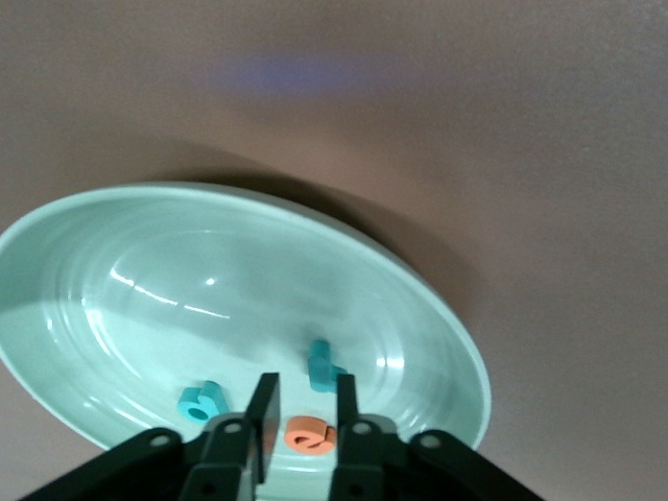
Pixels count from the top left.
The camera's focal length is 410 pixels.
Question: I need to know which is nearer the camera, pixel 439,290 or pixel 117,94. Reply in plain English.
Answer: Pixel 117,94, it seems.

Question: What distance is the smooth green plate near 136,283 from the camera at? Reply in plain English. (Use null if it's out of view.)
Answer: Roughly 156 mm.

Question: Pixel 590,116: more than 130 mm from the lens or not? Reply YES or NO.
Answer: NO.

